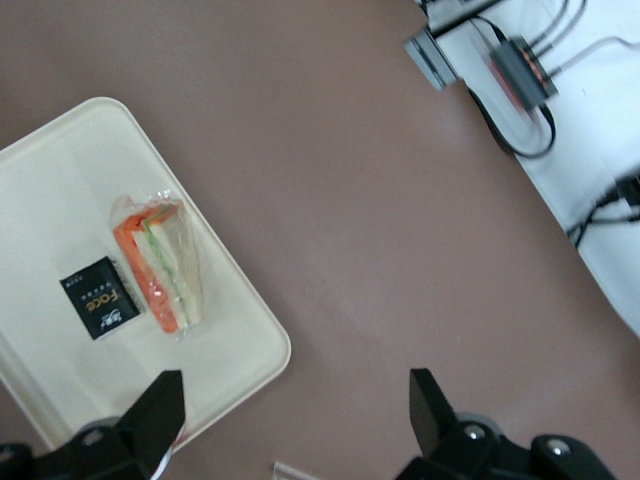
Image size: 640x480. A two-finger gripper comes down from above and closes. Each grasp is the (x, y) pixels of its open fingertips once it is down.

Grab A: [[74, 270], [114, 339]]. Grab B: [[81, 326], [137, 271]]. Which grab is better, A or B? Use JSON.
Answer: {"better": "A", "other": "blocked"}

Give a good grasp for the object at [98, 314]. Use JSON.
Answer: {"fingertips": [[88, 262], [128, 330]]}

